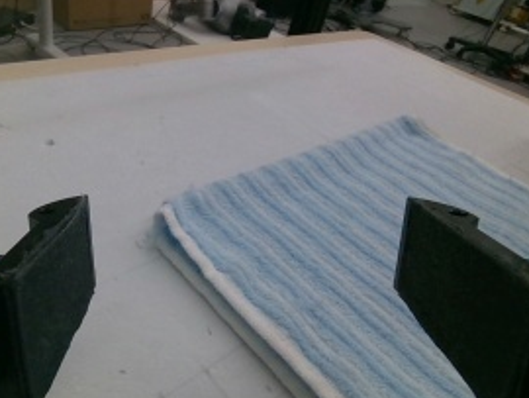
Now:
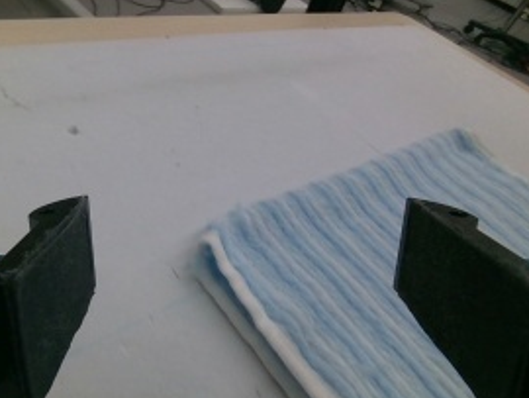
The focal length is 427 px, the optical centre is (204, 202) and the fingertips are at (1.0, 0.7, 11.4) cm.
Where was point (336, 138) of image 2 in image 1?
[287, 131]
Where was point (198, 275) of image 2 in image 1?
[158, 244]
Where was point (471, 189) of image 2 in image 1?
[415, 164]
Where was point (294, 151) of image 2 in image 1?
[247, 143]
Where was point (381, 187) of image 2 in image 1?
[327, 166]
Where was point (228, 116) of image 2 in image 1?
[188, 121]
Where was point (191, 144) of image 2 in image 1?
[153, 144]
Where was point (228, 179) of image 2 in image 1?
[184, 168]
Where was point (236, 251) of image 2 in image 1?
[189, 222]
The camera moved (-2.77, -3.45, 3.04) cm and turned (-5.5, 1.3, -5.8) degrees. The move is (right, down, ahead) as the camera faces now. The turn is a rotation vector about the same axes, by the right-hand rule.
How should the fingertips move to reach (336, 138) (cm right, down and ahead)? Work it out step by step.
In image 1: (287, 131)
Lens distortion: small
Corrected for the turn = (287, 131) rotated by (5.5, -1.3, 5.8) degrees = (287, 97)
Shift in x = 287 - 336 = -49 px
Pixels from centre = 287 - 204 = 83 px
Depth = (focal length · move right - pixels from centre · move ahead) / shift = (427 · (-2.77) - 83 · 3.04) / (-49) = (-1182.79 - 252.32) / (-49) = -1435.11 / (-49) = 29.3 cm
Right of the camera = (x - centre x) · depth / focal length = (336 - 204) · 29.3 / 427 = 9.1 cm
Down from the camera = (y - centre y) · depth / focal length = (138 - 202) · 29.3 / 427 = -4.4 cm
From the fingertips = (right, down, depth) - fingertips = (9.1, -4.4, 29.3) - (1.0, 0.7, 11.4) = (8.1, -5.1, 17.9) cm
Between the fingers? no
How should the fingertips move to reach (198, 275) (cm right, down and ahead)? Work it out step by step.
In image 1: (158, 244)
Lens distortion: small
Corrected for the turn = (158, 244) rotated by (5.5, -1.3, 5.8) degrees = (146, 198)
Shift in y = 198 - 275 = -77 px
Pixels from centre = 198 - 202 = -4 px
Depth = (focal length · move down - pixels from centre · move ahead) / shift = (427 · (-3.45) - (-4) · 3.04) / (-77) = (-1473.15 - (-12.16)) / (-77) = -1460.99 / (-77) = 19.0 cm
Right of the camera = (x - centre x) · depth / focal length = (198 - 204) · 19.0 / 427 = -0.3 cm
Down from the camera = (y - centre y) · depth / focal length = (275 - 202) · 19.0 / 427 = 3.2 cm
From the fingertips = (right, down, depth) - fingertips = (-0.3, 3.2, 19.0) - (1.0, 0.7, 11.4) = (-1.3, 2.5, 7.6) cm
Between the fingers? no
